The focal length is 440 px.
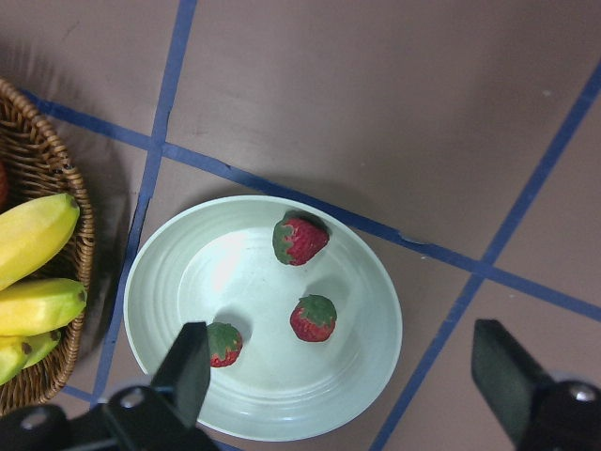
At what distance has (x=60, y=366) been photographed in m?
0.33

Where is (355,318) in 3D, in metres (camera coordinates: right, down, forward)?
(0.034, 0.068, 0.317)

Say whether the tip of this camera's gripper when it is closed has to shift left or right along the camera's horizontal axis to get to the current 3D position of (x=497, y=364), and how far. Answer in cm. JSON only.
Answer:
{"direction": "right", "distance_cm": 4.3}

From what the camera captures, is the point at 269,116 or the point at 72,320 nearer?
the point at 269,116

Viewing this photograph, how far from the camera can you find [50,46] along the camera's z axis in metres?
0.28

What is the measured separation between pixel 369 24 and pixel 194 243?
17.8 centimetres

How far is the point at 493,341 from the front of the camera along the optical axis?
5.02 inches

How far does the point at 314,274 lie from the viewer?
0.31 m

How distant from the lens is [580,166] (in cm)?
27.1

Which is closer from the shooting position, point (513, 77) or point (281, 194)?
point (513, 77)

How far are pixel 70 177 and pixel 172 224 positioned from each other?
0.07 metres

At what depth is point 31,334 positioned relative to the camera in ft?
0.93

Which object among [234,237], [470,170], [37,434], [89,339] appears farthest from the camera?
[89,339]

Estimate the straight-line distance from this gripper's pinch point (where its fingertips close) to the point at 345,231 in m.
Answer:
0.12

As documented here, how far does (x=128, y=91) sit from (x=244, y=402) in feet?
0.81

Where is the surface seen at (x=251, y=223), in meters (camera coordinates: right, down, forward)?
(-0.038, -0.001, 0.293)

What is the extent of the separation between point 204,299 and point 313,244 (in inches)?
4.00

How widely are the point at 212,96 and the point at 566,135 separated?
220mm

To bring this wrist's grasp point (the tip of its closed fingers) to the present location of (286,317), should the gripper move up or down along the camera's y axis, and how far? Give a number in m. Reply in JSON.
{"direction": "down", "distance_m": 0.030}

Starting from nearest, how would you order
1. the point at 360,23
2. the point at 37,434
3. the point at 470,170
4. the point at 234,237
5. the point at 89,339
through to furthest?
the point at 37,434
the point at 360,23
the point at 470,170
the point at 234,237
the point at 89,339

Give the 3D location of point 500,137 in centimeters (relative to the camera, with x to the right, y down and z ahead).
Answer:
(11.8, -5.3, 27.0)

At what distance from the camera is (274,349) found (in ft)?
1.10

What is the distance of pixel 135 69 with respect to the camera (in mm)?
279

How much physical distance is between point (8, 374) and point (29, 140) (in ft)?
0.50

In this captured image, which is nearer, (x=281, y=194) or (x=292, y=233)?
(x=292, y=233)

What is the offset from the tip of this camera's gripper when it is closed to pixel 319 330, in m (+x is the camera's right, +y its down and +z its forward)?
(-0.003, 0.032, 0.134)

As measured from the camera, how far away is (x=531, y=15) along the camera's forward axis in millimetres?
245
